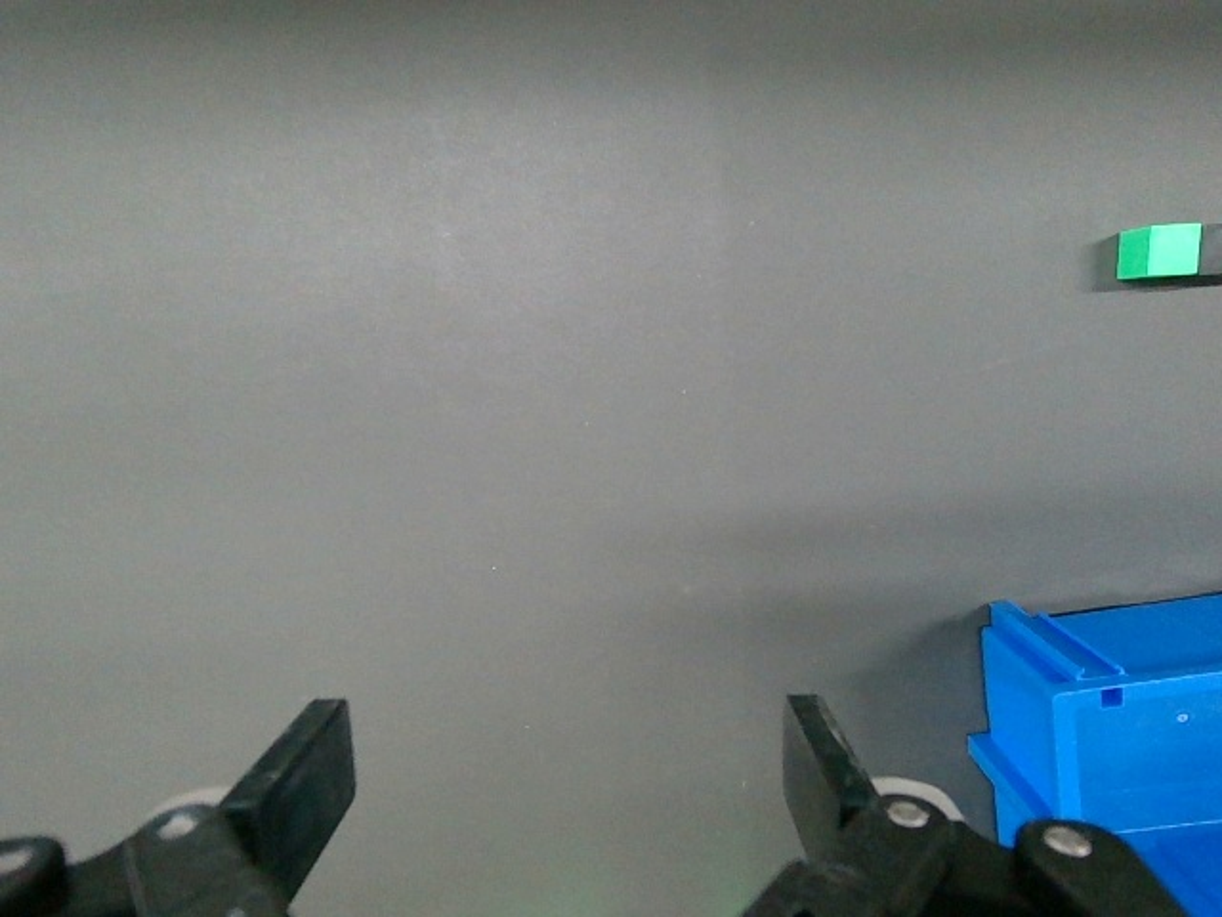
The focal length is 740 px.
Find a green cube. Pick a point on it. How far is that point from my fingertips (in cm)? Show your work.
Where the fingertips would meet: at (570, 746), depth ≈ 16.4 cm
Green cube: at (1165, 249), depth ≈ 51.9 cm
Forward = object depth − fingertip depth = 51.9 − 16.4 = 35.5 cm
Right of the fingertips ≈ 39.8 cm
Down from the fingertips ≈ -21.6 cm
Total distance = √(forward² + right² + down²) = √(35.5² + 39.8² + (-21.6)²) = 57.5 cm
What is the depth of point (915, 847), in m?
0.098
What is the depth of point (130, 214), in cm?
56.9
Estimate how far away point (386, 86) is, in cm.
54.6
